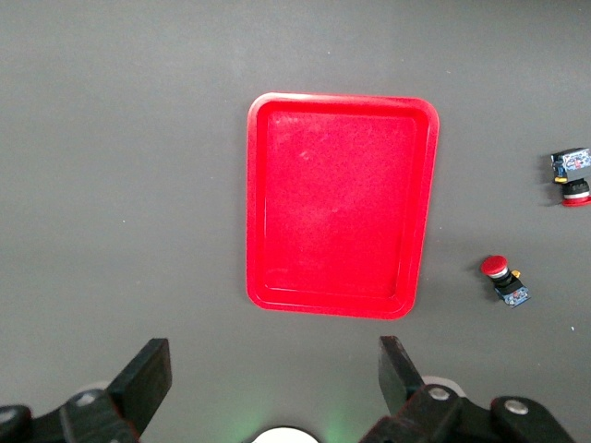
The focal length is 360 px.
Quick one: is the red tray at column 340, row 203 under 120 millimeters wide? no
